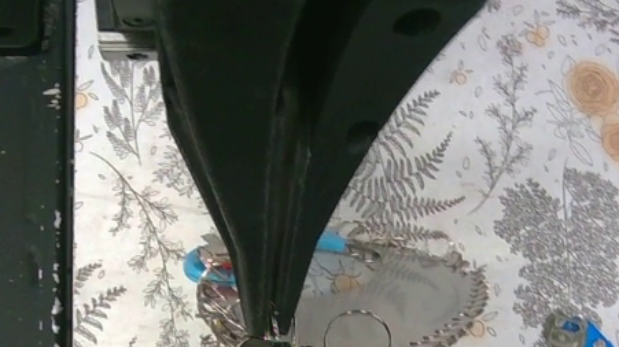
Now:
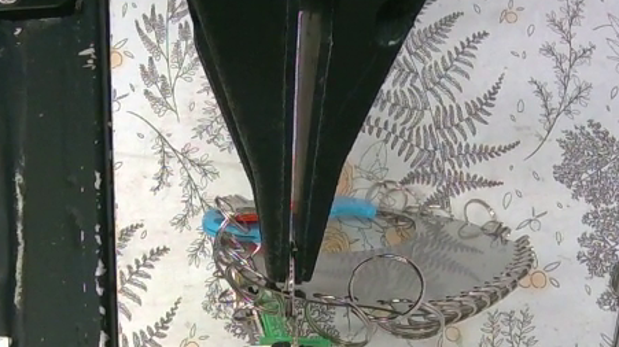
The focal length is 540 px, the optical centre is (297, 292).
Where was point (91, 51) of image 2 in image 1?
[56, 91]
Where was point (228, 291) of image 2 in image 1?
[183, 333]
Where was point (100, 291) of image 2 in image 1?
[56, 329]
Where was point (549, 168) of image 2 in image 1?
[490, 222]
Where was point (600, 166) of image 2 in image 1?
[537, 223]
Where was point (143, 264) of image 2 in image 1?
[100, 303]
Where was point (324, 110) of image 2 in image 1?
moved
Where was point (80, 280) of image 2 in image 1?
[36, 318]
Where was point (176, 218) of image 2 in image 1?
[134, 259]
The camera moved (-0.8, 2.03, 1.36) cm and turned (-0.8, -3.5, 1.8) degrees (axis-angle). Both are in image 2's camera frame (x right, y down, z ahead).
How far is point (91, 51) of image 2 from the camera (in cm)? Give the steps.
In image 1: (56, 91)
Lens distortion: small
Corrected for the turn = (56, 91) rotated by (0.8, 3.5, -1.8) degrees = (87, 95)
Shift in y = 95 - 51 = 44 px
Pixels from centre = 95 - 292 = -197 px
Depth = (focal length × move down - pixels from centre × move ahead) / shift = (540 × 2.03 - (-197) × 1.36) / 44 = (1096.2 - (-267.92)) / 44 = 1364.12 / 44 = 31.0 cm
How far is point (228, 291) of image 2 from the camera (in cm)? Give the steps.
In image 1: (183, 333)
Lens distortion: small
Corrected for the turn = (183, 333) rotated by (0.8, 3.5, -1.8) degrees = (218, 328)
Shift in y = 328 - 291 = 37 px
Pixels from centre = 328 - 292 = 36 px
Depth = (focal length × move down - pixels from centre × move ahead) / shift = (540 × 2.03 - 36 × 1.36) / 37 = (1096.2 - 48.96) / 37 = 1047.24 / 37 = 28.3 cm
